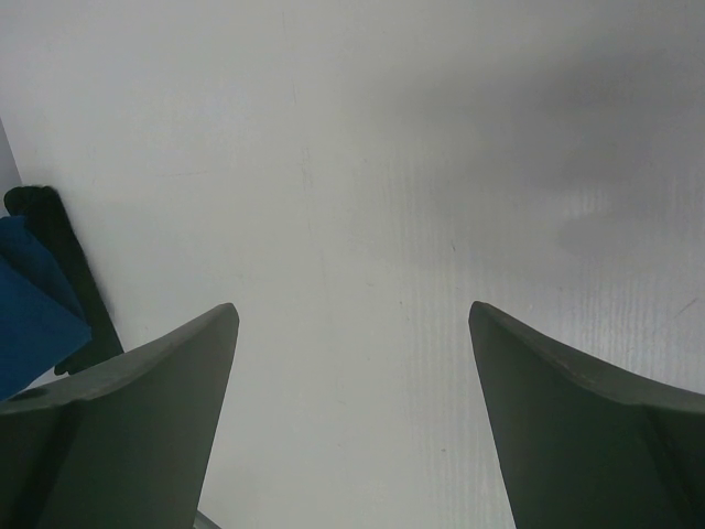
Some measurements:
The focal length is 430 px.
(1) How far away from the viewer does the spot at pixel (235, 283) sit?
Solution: 0.362 m from the camera.
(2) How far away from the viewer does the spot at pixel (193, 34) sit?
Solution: 0.308 m from the camera.
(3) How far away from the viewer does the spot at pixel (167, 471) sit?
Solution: 0.097 m from the camera.
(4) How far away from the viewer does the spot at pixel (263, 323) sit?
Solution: 0.352 m from the camera.
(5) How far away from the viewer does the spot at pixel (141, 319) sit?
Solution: 0.498 m from the camera.
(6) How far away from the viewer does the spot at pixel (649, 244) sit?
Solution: 0.175 m from the camera.
